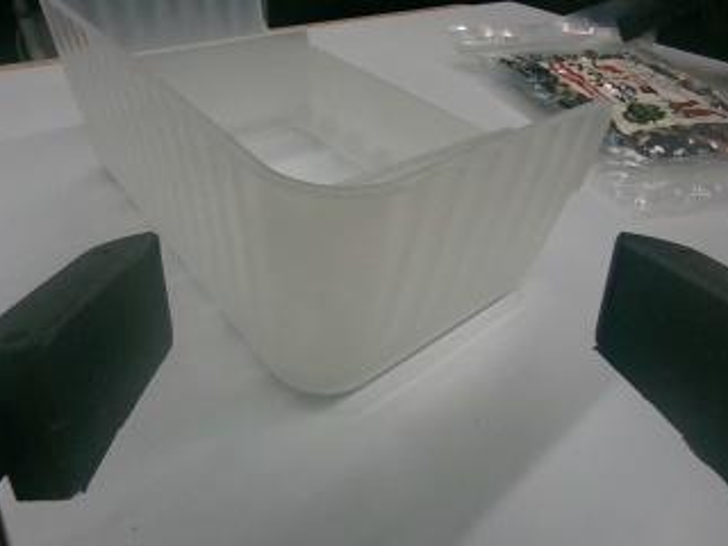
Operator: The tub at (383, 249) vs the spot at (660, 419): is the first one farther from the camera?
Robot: Nope.
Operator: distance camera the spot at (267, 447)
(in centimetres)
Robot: 15.8cm.
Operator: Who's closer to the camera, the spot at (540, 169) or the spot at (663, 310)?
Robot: The spot at (663, 310).
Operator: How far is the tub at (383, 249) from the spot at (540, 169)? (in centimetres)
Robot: 6.4cm.
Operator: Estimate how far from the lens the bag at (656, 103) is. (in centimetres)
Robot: 37.4cm.
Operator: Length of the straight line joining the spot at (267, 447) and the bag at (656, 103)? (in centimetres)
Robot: 37.8cm.
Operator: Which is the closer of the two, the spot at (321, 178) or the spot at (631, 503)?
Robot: The spot at (631, 503).
